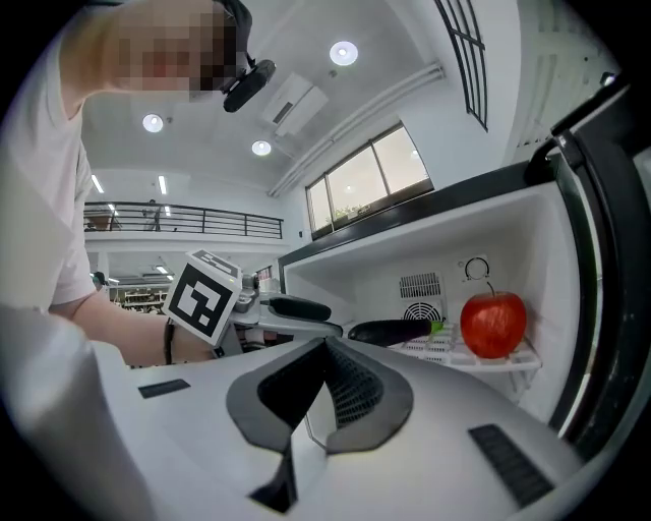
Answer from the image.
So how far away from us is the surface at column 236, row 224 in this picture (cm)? 411.4 centimeters
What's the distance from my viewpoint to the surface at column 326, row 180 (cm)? 430.1 centimeters
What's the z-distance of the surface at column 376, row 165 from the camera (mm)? 3237 millimeters
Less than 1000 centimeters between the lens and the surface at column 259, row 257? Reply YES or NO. YES
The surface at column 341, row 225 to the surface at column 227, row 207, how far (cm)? 336.1 centimeters
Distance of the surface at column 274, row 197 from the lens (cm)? 513.7 centimeters
